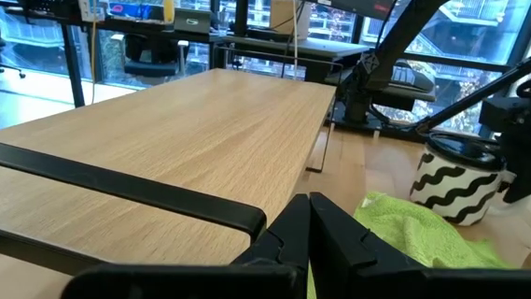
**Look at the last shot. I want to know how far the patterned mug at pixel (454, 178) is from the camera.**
I'd say 38.1 centimetres.

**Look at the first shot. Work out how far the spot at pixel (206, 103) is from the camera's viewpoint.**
30.3 centimetres.

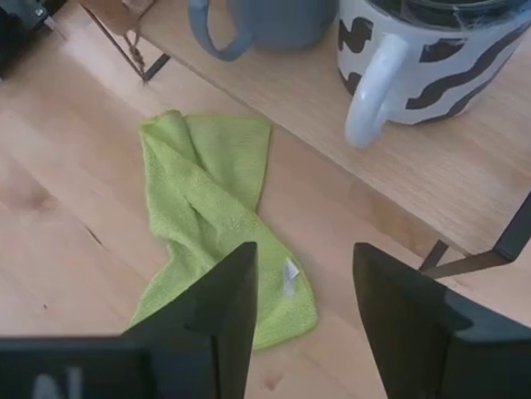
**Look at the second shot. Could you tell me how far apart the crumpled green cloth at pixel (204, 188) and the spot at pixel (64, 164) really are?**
The distance is about 19.6 centimetres.

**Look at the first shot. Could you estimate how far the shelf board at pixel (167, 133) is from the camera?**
The depth is 22.2 centimetres.

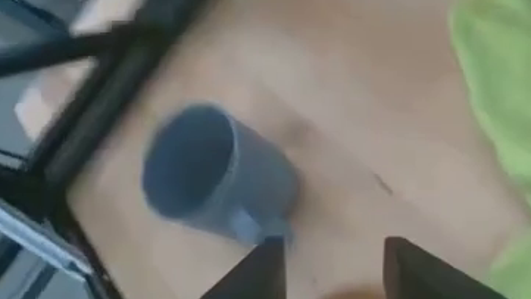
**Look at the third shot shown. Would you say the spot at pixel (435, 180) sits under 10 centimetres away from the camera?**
nope

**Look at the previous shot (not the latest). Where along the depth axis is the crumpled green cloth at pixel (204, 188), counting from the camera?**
Around 38.0 centimetres.

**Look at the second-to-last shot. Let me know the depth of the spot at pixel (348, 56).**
Close to 21.2 centimetres.

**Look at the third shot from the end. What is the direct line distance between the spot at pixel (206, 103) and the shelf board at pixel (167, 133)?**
The distance is about 8.9 centimetres.

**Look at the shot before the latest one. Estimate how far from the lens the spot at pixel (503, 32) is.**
It's 15.2 centimetres away.

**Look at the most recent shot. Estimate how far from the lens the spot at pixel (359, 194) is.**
About 35.2 centimetres.

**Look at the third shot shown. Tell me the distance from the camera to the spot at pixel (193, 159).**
Approximately 37.2 centimetres.

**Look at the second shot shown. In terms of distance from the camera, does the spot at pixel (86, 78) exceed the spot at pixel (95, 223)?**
yep

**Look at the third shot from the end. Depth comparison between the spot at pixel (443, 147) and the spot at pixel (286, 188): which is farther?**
The spot at pixel (443, 147) is further away.

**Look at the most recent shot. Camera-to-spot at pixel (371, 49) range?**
I'd say 39.3 centimetres.

